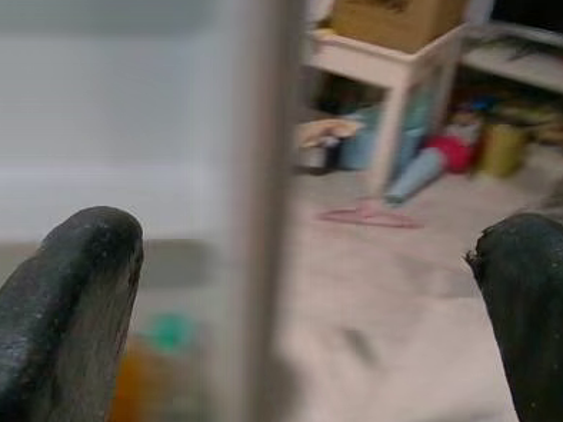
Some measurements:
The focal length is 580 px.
Which one is closer up, the surface at (82, 129) or the surface at (236, 57)? Answer: the surface at (236, 57)
how far away is the surface at (56, 272) from the camera in this shot Answer: approximately 7 centimetres
The surface at (80, 129) is how far from the camera? Answer: approximately 38 centimetres
Is the surface at (365, 386) or the surface at (297, 95) the nearer one? Answer: the surface at (297, 95)
